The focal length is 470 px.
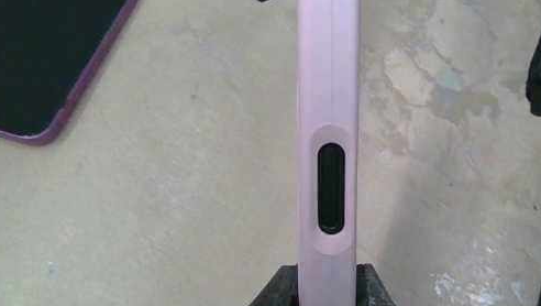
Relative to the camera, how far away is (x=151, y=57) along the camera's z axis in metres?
0.303

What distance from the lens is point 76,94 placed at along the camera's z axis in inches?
11.20

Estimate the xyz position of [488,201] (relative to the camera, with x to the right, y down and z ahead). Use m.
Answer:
(0.126, 0.028, 0.256)

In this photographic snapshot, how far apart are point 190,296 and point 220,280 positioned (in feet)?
0.052

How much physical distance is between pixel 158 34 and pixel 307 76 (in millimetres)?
239

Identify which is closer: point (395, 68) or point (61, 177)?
point (61, 177)

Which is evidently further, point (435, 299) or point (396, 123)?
point (396, 123)

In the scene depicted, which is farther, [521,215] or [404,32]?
[404,32]

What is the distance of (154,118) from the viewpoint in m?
0.284

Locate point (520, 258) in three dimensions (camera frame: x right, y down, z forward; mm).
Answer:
(139, 58, 240)

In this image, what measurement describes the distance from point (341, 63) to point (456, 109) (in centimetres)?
22.1

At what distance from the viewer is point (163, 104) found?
0.288 m

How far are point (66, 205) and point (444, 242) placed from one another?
199 millimetres

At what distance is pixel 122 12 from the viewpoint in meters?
0.312

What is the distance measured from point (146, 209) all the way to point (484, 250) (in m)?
0.183

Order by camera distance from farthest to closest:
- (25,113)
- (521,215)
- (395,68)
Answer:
(395,68) > (25,113) > (521,215)

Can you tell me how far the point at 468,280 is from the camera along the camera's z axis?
0.773ft

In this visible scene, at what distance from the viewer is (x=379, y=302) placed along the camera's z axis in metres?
0.103

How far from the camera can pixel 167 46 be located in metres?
0.307

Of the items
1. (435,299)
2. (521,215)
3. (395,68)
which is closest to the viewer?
(435,299)

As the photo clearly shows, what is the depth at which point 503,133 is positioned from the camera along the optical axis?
277 mm

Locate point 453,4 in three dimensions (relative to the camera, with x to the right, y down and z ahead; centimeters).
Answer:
(12.9, -10.5, 32.5)

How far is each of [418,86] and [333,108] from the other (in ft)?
0.724
